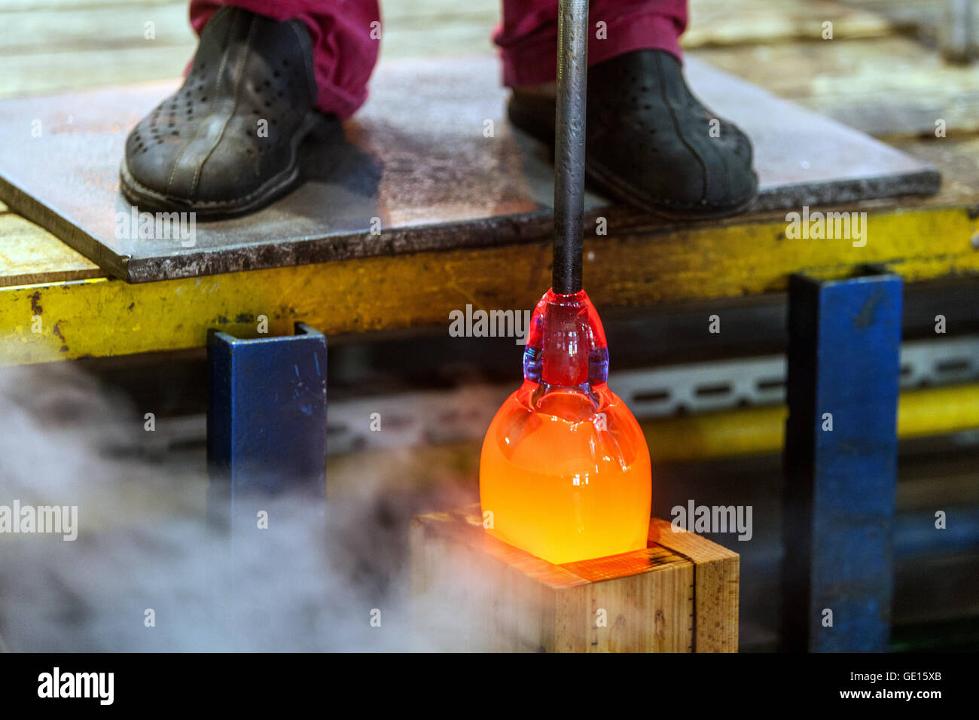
[request] Estimate depth: the blue metal post at pixel (841, 462).
[reply] around 181 centimeters
[request] Estimate depth: the wooden shaping block at pixel (577, 593).
[reply] around 138 centimeters
[request] Estimate depth: the molten glass.
[reply] around 139 centimeters
[request] Estimate depth: the spot at (667, 369).
[reply] around 222 centimeters
